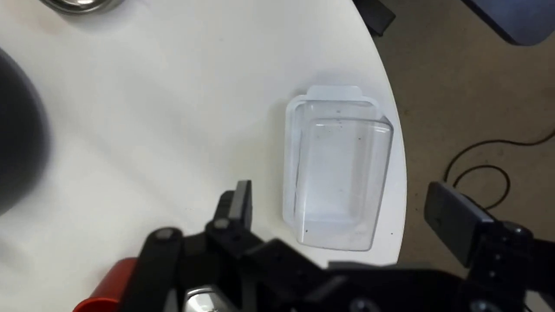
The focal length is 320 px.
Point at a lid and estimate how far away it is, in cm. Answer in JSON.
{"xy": [338, 127], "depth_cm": 35.3}
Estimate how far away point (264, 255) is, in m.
0.09
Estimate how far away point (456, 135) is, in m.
1.12
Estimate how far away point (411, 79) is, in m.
1.06
